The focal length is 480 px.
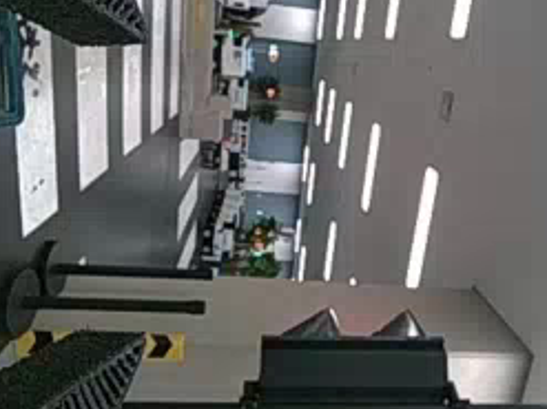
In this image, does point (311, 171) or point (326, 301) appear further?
point (311, 171)

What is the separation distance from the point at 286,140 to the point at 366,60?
14.474 ft

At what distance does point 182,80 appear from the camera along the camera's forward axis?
6481mm

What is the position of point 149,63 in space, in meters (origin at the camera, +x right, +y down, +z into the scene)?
(-1.147, -1.335, 4.613)

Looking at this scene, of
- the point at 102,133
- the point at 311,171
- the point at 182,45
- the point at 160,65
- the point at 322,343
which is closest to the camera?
the point at 322,343

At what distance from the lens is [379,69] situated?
663.5cm

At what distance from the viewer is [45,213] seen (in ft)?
8.904

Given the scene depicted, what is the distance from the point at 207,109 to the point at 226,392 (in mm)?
5348

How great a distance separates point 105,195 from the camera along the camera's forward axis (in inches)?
145.60

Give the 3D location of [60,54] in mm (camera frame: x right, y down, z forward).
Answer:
(-1138, -817, 2701)

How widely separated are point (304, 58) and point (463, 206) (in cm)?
862.4

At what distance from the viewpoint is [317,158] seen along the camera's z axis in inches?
449.38

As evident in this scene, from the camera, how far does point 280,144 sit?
11781 mm

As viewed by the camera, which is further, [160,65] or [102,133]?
[160,65]

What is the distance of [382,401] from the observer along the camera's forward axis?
5.864 ft

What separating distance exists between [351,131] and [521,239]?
18.812 feet

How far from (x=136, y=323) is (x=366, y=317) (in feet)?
4.317

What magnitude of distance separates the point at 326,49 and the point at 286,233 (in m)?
4.556

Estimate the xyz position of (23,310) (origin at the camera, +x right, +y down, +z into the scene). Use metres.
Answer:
(-1.191, 0.510, 2.465)

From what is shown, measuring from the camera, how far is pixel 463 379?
2.592 meters

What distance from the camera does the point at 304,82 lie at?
452.47 inches

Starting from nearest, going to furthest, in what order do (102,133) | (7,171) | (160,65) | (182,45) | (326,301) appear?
(7,171), (326,301), (102,133), (160,65), (182,45)

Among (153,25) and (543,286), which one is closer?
(543,286)
